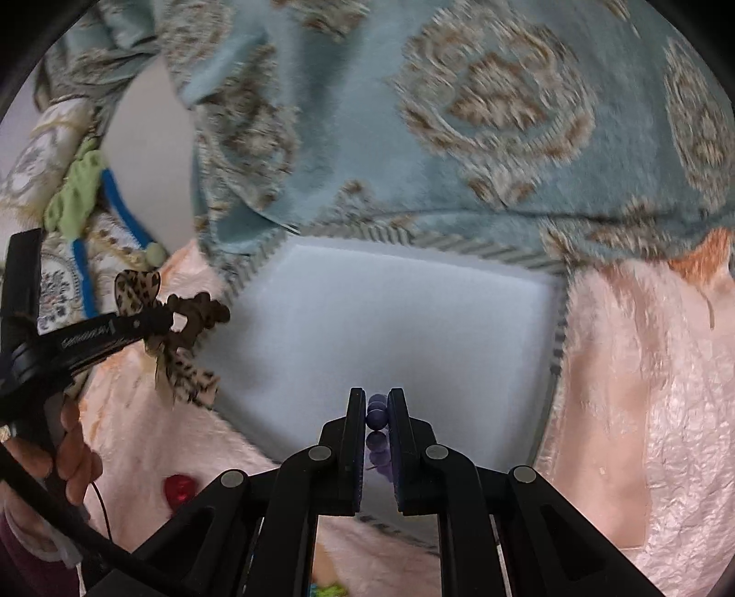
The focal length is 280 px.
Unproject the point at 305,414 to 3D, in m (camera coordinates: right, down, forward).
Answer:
(-0.052, 0.072, 0.219)

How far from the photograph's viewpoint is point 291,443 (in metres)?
0.205

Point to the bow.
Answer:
(184, 368)

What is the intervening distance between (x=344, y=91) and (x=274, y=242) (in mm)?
219

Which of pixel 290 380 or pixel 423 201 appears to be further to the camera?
pixel 423 201

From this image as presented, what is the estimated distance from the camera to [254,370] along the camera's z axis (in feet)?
0.857

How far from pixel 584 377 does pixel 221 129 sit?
1.560ft

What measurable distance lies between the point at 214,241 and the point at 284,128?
0.716ft

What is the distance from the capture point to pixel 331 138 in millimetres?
276

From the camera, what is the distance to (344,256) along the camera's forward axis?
31.6 centimetres

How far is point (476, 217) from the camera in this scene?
265 mm

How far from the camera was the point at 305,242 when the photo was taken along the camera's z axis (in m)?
0.350

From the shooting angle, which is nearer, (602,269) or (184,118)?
(602,269)

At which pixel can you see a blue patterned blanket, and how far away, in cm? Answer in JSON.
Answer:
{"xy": [460, 138], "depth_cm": 22.8}

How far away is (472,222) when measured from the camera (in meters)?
0.265

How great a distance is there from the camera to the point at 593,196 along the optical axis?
19.9 cm

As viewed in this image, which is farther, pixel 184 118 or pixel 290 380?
pixel 184 118

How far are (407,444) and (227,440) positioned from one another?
0.214 meters

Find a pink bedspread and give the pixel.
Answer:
(643, 368)

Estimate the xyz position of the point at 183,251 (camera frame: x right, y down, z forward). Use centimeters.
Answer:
(-39.6, -15.9, 49.4)
